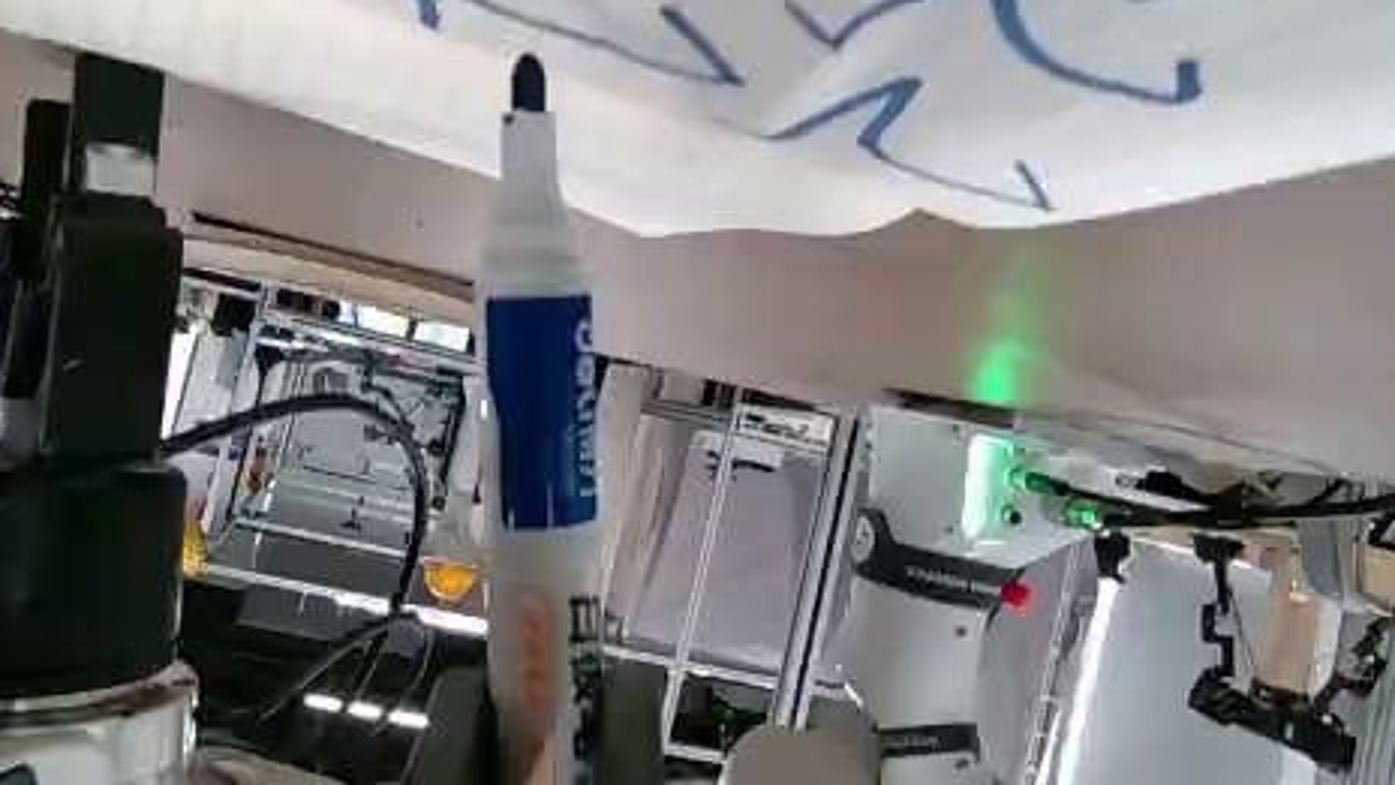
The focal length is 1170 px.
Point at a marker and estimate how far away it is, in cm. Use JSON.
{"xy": [533, 287], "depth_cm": 13.2}
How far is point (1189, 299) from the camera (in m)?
0.302
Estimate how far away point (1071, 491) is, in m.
0.854
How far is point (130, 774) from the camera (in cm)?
32.3
